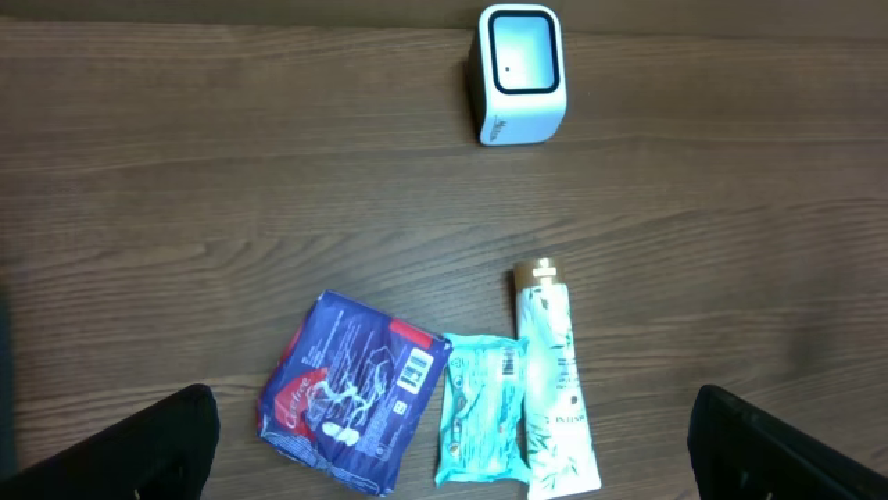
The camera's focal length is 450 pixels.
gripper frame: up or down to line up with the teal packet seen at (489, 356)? You'd move down.
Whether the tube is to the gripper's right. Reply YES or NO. YES
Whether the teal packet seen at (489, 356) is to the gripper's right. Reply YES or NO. YES
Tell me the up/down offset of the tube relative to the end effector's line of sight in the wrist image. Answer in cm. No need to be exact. About 23 centimetres down.
